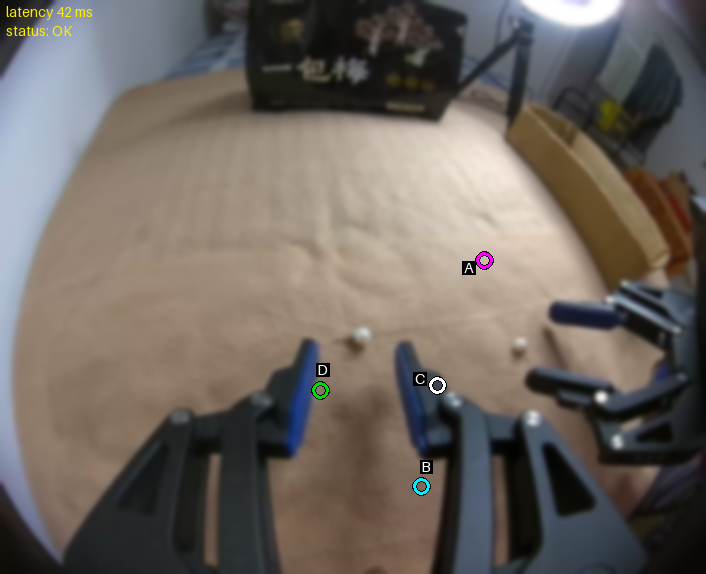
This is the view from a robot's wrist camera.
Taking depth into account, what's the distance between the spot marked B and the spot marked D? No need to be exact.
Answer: 8cm.
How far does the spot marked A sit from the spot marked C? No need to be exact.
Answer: 13cm.
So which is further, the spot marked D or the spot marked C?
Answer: The spot marked D.
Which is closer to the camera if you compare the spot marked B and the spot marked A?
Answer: The spot marked B.
